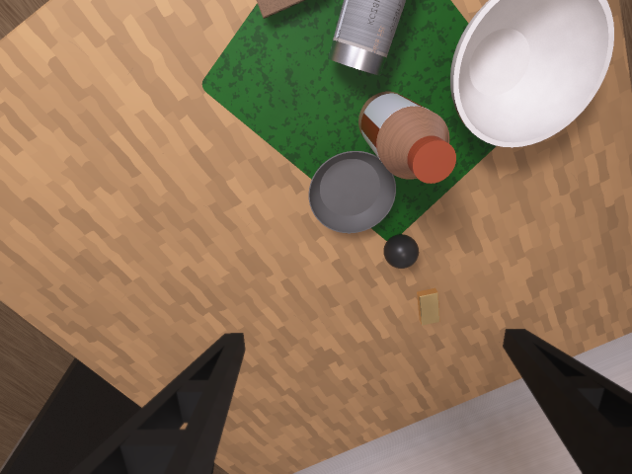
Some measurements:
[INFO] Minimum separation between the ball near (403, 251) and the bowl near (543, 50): 129 mm
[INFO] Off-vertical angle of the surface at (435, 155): 90°
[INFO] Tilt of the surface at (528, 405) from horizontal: 90°
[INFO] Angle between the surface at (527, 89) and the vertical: 44°
